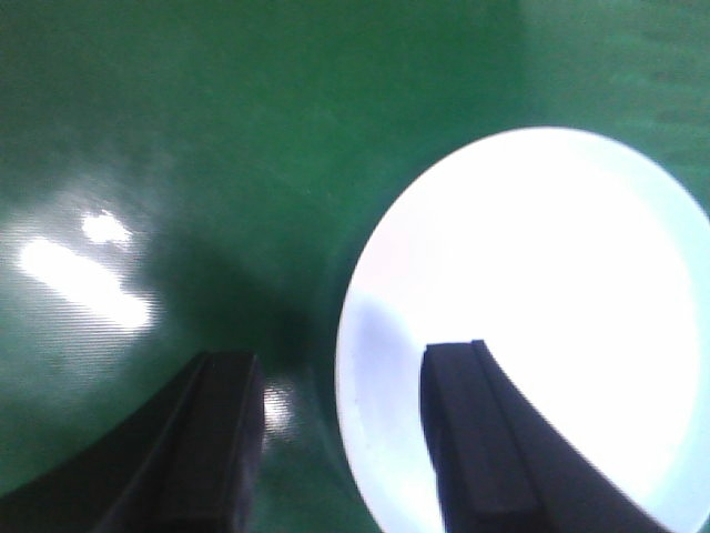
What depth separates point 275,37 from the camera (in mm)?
219

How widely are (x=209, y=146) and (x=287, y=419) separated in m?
0.11

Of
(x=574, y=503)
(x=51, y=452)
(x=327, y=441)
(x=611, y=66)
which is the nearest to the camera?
(x=574, y=503)

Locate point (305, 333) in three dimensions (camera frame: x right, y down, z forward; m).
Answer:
(-0.015, 0.036, 0.215)

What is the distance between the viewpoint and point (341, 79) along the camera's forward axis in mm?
225

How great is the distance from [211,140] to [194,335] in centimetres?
7.4

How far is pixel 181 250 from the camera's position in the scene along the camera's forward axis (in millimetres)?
204

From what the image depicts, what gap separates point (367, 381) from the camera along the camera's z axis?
0.696ft

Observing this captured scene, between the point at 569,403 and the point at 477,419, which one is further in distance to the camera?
the point at 569,403

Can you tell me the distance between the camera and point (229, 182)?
21.0 centimetres

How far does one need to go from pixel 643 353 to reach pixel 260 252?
17.8 centimetres

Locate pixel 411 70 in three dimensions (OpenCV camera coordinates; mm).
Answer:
(29, -73, 233)

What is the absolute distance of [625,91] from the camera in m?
0.26

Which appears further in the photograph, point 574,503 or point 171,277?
point 171,277

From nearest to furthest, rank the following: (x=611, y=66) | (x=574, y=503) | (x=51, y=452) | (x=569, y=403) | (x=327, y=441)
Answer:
(x=574, y=503) → (x=51, y=452) → (x=327, y=441) → (x=569, y=403) → (x=611, y=66)

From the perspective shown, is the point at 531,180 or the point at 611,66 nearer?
the point at 531,180

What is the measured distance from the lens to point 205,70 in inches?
8.31

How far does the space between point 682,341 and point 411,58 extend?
178 millimetres

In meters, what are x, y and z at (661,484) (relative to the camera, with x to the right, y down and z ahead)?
(0.139, 0.105, 0.240)

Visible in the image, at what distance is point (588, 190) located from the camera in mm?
242

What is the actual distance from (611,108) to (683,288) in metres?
0.09

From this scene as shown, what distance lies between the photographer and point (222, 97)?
0.696 feet
